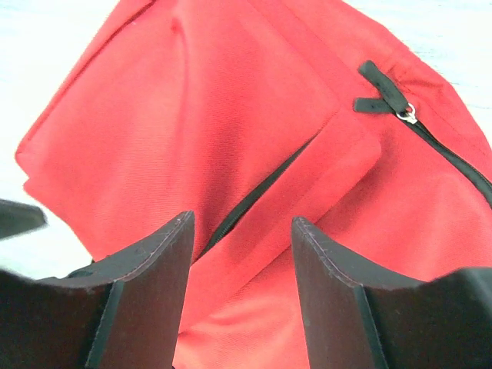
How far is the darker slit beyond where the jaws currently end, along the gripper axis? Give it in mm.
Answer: Something like 48 mm.
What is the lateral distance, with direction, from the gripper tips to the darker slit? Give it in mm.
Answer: About 11 mm to the right.
